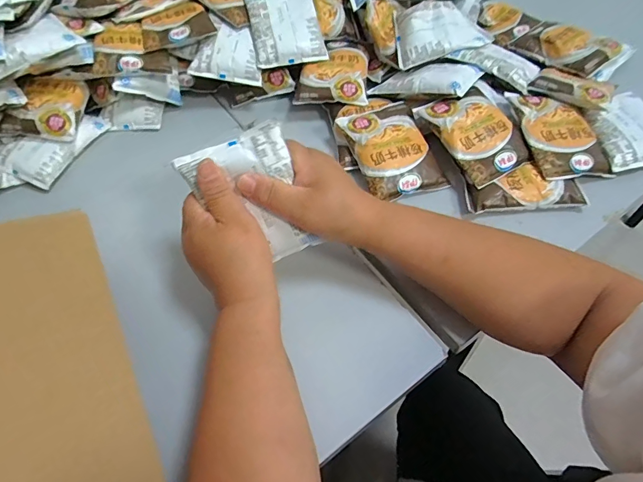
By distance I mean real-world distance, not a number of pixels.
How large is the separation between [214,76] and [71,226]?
269 mm

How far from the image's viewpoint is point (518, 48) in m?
0.564

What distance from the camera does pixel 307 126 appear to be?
56.7 centimetres

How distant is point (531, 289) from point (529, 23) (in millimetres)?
470

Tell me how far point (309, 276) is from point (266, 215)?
95 mm

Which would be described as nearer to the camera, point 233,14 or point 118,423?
point 118,423

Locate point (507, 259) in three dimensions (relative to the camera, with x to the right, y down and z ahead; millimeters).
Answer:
(156, 15, 342)

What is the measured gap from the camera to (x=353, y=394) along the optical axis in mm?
386

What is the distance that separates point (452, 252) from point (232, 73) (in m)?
0.383

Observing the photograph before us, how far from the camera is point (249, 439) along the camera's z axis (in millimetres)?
285

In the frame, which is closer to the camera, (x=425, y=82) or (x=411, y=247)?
(x=411, y=247)

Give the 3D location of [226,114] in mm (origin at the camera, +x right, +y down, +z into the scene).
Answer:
(-135, -183, 588)

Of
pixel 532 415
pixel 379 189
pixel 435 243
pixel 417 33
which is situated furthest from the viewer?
pixel 532 415

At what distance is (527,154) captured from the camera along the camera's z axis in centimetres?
46.0

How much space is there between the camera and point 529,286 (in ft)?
1.091

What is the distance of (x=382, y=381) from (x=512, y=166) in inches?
10.79

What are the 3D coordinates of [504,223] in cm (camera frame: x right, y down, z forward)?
(20.0, -2.0, 44.7)

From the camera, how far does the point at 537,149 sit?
0.457 m

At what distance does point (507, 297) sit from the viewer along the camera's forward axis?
33.6cm

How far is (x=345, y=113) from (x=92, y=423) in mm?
425

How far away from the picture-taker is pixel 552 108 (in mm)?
473

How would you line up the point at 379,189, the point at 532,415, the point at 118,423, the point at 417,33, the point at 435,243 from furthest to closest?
the point at 532,415 → the point at 417,33 → the point at 379,189 → the point at 435,243 → the point at 118,423
